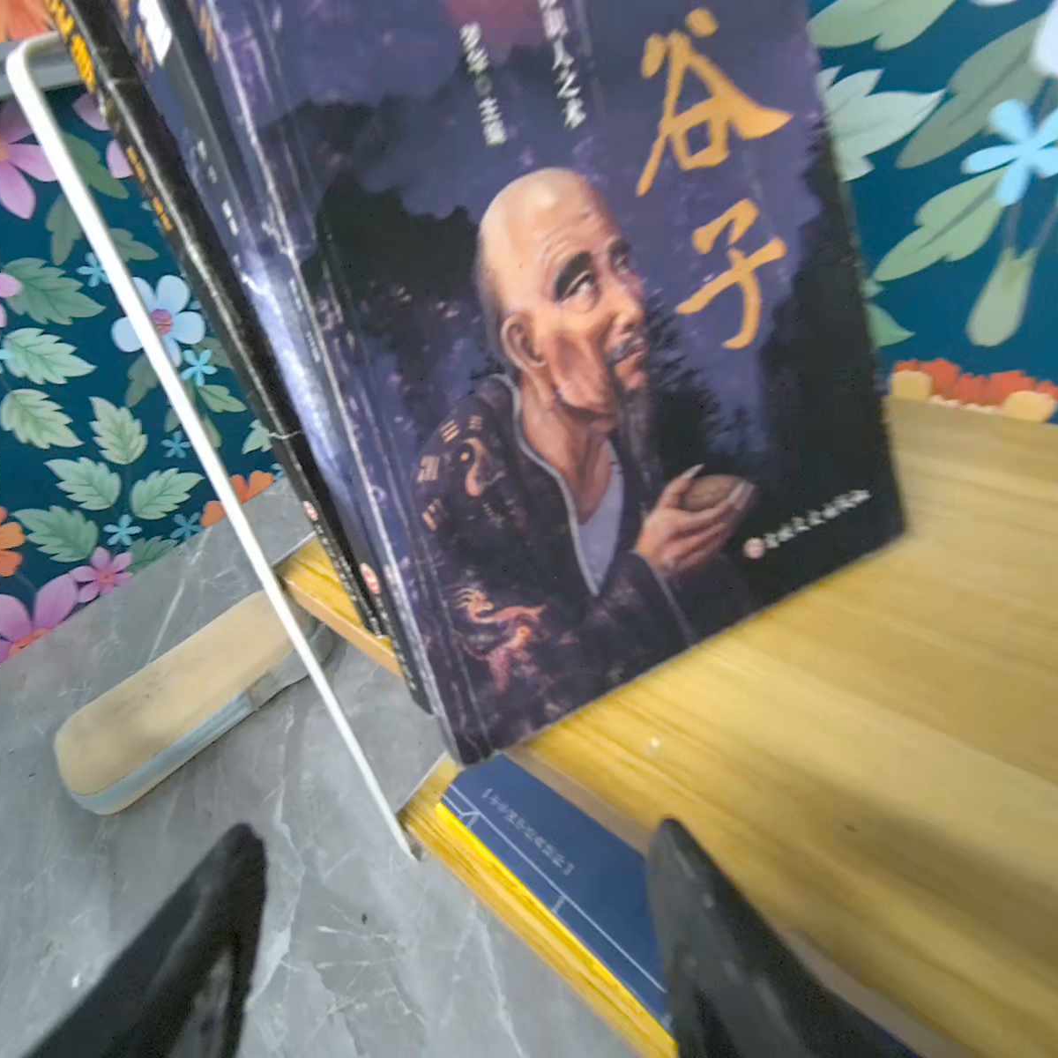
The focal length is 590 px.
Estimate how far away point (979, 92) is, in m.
0.234
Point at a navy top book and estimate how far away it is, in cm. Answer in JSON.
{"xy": [547, 185], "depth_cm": 13.5}
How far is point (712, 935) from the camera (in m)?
0.071
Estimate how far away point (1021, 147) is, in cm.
23.4
